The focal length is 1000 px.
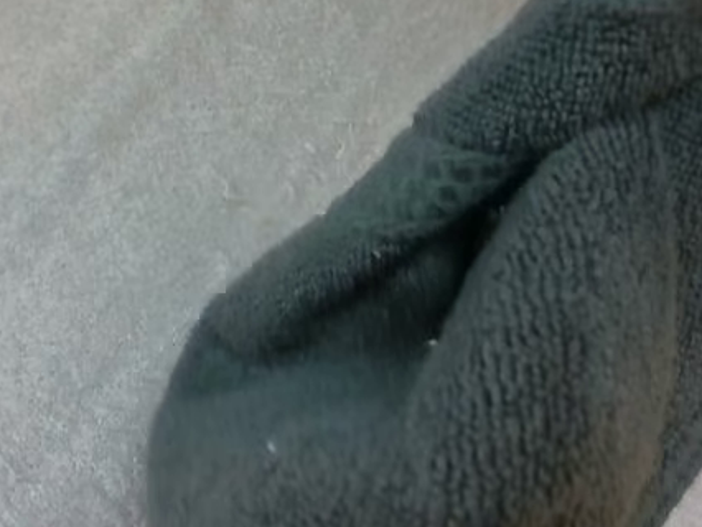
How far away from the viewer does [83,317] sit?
38.0 centimetres

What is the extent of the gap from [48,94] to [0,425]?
0.13 metres

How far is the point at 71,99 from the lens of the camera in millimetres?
393

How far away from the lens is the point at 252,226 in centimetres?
38.8

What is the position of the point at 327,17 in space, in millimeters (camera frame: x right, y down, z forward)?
(-10, -102, 420)

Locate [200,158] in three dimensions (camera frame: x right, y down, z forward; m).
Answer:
(-0.059, -0.041, 0.396)

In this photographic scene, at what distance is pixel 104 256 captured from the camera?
384mm

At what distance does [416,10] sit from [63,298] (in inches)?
7.34

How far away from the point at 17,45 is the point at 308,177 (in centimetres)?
12.4

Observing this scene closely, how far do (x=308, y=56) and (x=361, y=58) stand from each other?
0.02m

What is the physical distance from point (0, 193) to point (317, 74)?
0.13 meters

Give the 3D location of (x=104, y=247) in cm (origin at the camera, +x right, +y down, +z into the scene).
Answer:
(-9.4, -0.6, 38.5)

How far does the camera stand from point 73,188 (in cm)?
38.8

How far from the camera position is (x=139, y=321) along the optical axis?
1.245 feet

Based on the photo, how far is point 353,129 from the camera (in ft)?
1.33

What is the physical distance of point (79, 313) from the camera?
38.0cm

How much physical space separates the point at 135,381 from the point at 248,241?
6.8cm

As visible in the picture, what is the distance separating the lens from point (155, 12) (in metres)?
0.41
